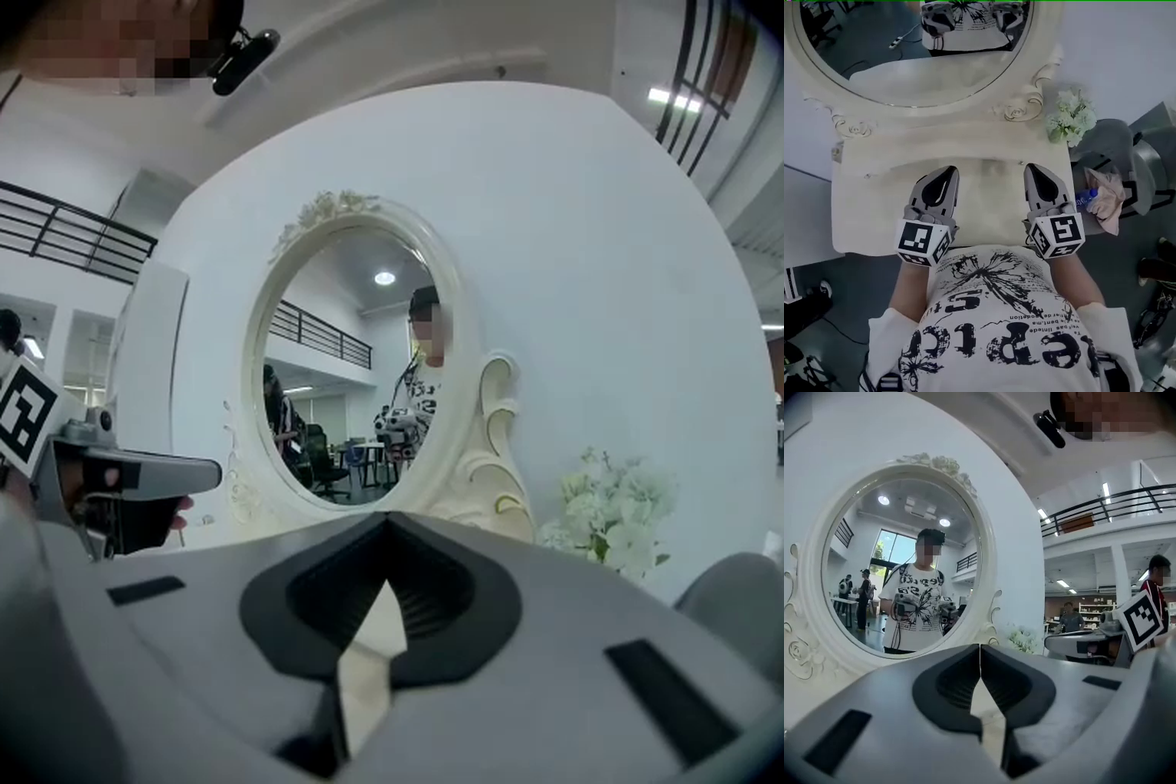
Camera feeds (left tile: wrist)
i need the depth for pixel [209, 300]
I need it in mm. Around 668mm.
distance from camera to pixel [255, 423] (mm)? It's roughly 479mm from the lens.
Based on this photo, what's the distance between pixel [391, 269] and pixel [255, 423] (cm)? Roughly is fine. That's roughly 43cm.
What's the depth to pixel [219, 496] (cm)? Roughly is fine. Estimated at 50cm.
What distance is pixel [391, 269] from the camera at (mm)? 394mm or so.
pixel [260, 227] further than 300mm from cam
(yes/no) yes
